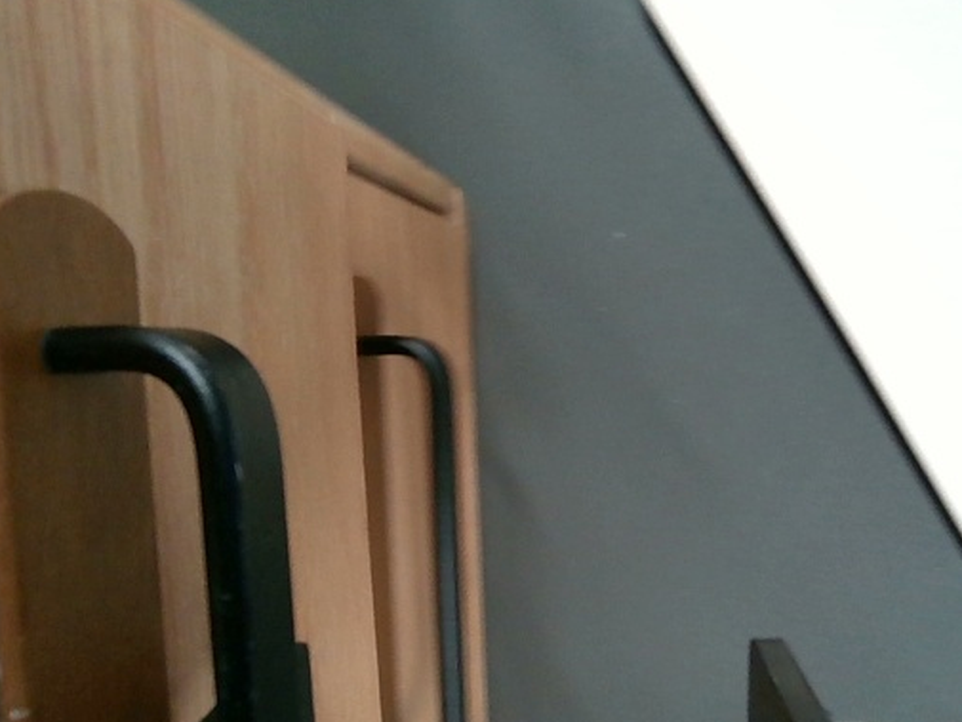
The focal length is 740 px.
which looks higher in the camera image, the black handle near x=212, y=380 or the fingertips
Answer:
the black handle near x=212, y=380
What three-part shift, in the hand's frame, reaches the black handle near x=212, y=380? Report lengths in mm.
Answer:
left: 44 mm, up: 62 mm and back: 38 mm
